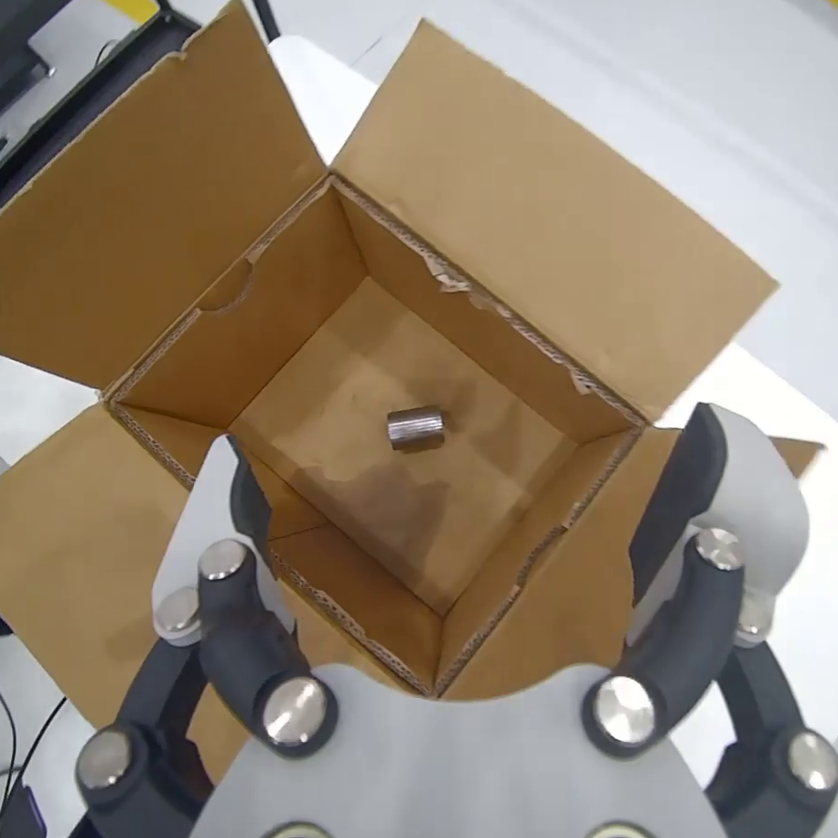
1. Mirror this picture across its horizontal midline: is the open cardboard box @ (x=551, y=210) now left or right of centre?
Right.
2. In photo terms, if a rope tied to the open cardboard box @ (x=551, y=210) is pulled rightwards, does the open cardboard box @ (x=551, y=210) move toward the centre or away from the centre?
Away from the centre.
